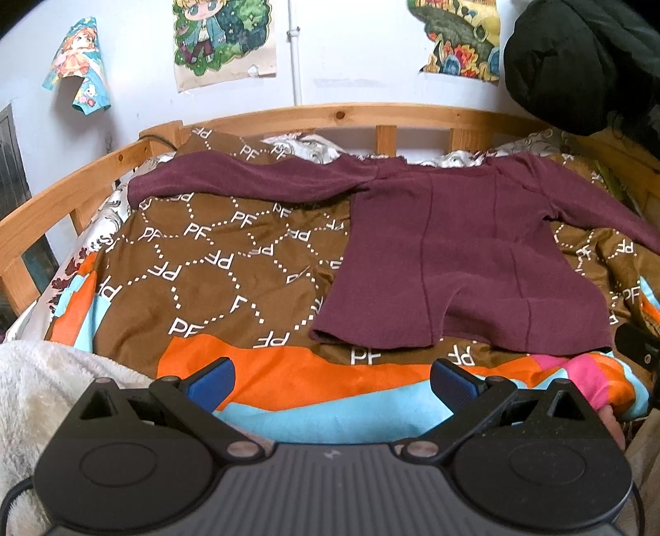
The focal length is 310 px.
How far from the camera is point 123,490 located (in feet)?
0.124

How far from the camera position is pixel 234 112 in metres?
0.644

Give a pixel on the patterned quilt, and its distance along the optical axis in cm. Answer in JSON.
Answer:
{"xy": [215, 264], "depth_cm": 34.6}

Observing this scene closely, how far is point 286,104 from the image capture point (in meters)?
0.646

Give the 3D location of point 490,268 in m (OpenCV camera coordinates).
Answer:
(0.212, -0.025, 0.373)

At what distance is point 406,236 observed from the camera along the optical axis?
0.439 meters

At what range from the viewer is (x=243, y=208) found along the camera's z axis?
0.440m

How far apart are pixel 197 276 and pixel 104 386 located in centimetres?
26.0

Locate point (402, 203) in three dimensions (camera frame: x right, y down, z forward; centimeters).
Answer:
(11.6, -14.0, 49.3)

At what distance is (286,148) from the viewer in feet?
1.934

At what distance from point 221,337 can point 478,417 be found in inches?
10.36

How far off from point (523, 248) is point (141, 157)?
30.02 inches

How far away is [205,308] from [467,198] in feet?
1.493

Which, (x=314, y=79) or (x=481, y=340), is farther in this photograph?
(x=314, y=79)

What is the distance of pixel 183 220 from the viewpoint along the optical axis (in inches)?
15.03

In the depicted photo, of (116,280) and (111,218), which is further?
(111,218)

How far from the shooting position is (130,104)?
1.899ft

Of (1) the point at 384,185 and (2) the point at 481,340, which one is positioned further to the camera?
(1) the point at 384,185
